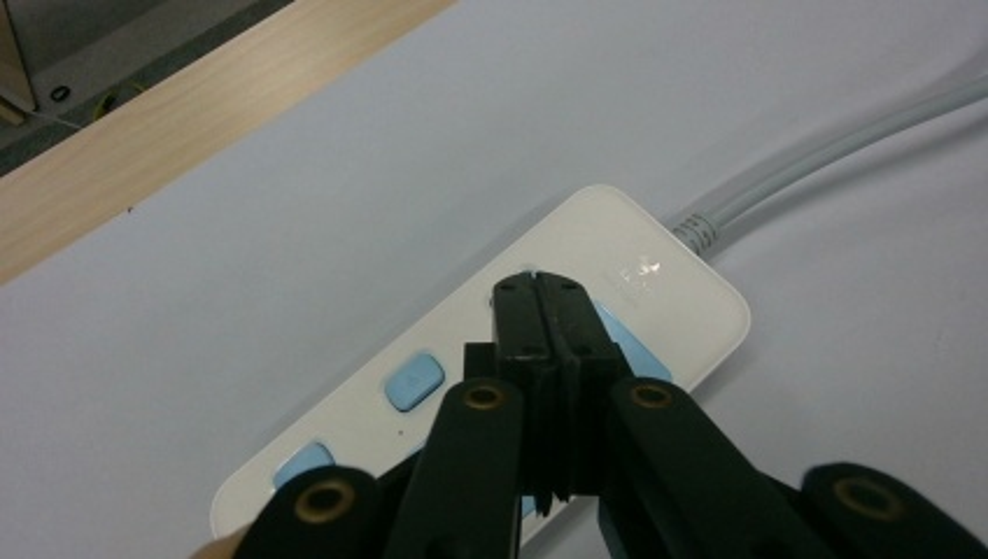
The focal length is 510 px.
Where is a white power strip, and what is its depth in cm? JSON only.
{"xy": [676, 320], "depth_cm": 15.3}
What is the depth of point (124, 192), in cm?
27.5
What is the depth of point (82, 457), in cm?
19.7
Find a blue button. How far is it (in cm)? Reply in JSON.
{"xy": [415, 378], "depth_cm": 15.6}
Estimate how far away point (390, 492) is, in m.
0.063
